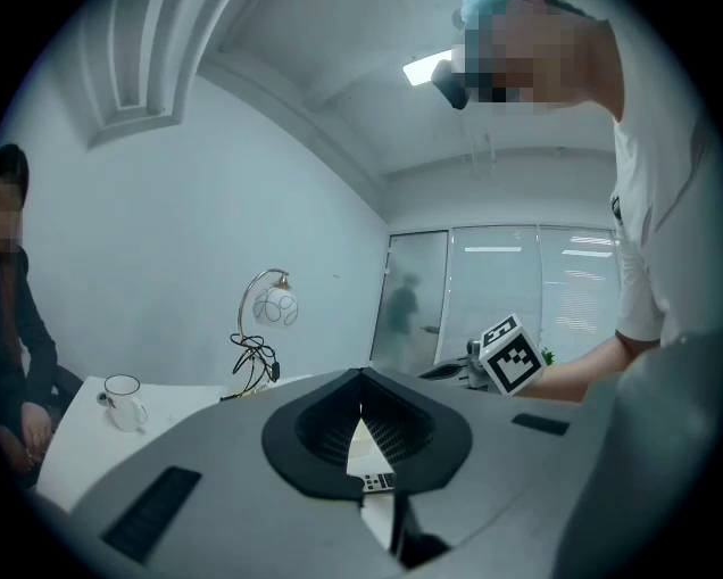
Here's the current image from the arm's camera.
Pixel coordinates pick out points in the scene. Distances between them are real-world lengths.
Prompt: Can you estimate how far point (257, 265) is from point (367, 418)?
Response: about 1.357 m

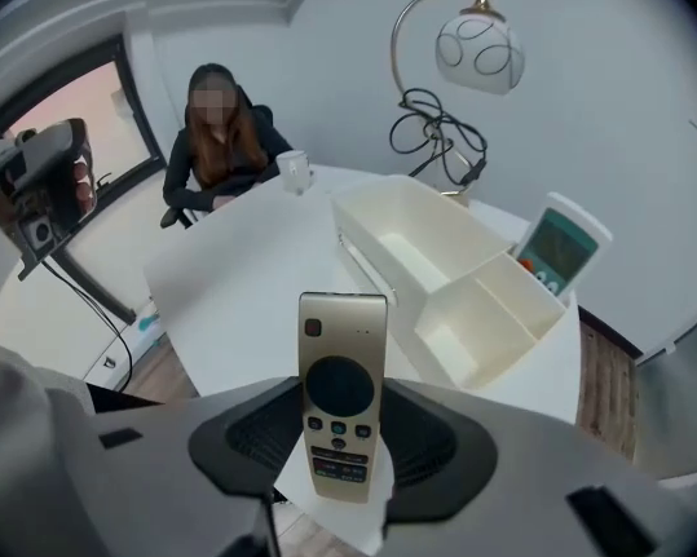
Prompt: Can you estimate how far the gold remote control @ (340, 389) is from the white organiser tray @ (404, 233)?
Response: about 0.267 m

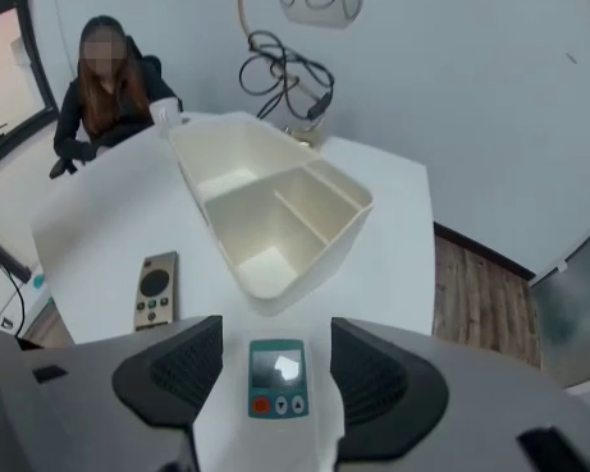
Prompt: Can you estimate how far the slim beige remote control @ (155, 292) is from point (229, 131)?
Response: about 0.246 m

